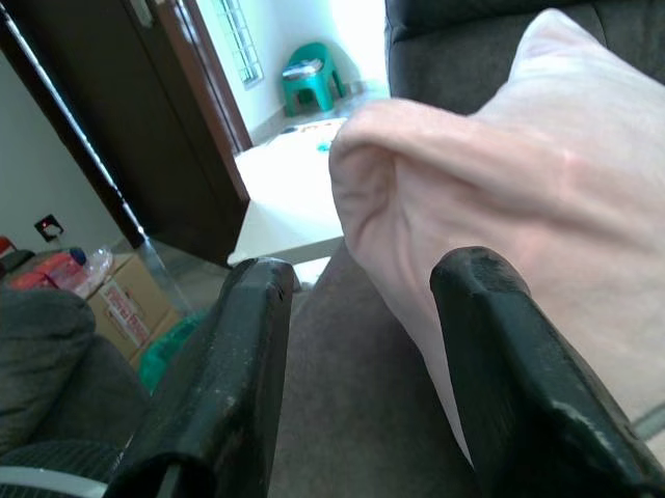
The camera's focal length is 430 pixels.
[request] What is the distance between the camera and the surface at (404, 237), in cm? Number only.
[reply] 21.8
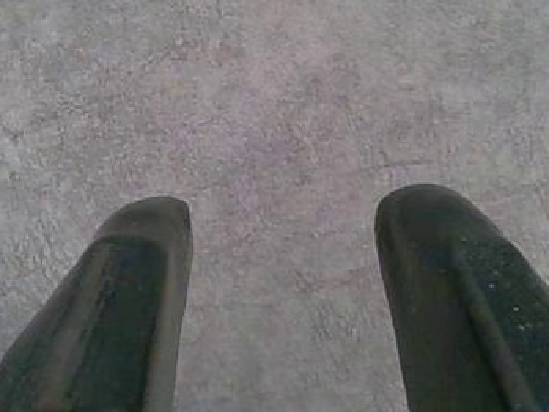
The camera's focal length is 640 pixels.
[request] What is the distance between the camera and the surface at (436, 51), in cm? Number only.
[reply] 21.7
